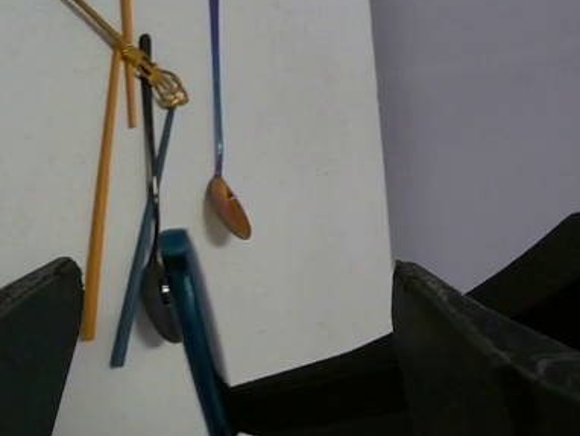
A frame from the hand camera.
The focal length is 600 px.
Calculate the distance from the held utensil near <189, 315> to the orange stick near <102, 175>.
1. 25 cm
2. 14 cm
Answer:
1
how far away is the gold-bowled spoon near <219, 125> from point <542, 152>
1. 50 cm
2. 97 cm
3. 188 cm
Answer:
1
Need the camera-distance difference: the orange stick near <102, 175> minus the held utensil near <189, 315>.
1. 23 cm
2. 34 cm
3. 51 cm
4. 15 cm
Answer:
1
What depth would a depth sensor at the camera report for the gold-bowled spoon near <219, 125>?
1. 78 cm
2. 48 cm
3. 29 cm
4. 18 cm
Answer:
2
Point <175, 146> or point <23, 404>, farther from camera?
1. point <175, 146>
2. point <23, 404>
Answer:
1
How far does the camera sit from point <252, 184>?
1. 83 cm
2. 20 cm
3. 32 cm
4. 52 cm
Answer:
4
